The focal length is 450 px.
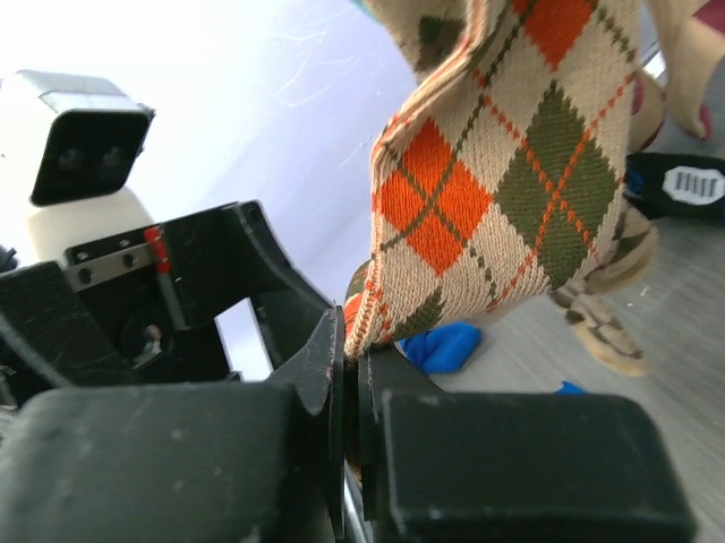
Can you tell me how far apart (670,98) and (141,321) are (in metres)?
0.437

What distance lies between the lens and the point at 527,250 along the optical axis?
0.382 ft

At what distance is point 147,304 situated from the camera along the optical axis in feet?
0.627

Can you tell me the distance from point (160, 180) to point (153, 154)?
0.106 feet

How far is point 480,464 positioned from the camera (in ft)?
0.101

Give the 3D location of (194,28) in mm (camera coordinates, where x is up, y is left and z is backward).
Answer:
(257, 180, -466)

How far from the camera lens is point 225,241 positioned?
222mm

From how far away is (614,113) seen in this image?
113 mm

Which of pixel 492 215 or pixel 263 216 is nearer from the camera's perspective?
pixel 492 215

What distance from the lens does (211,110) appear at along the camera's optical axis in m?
0.512

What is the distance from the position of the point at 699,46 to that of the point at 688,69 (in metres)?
0.017

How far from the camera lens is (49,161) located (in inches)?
6.04

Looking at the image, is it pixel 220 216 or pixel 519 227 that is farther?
pixel 220 216

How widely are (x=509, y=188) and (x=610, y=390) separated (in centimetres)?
34.4

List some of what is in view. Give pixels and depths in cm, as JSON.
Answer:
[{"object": "blue shirt", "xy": [446, 341], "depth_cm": 50.5}, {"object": "argyle sock", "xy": [499, 170], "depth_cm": 11.3}]

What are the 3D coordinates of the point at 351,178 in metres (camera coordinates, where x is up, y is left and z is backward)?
(0.127, 0.017, -0.608)

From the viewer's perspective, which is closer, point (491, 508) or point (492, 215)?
point (491, 508)

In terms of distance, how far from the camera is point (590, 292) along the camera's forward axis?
321 mm
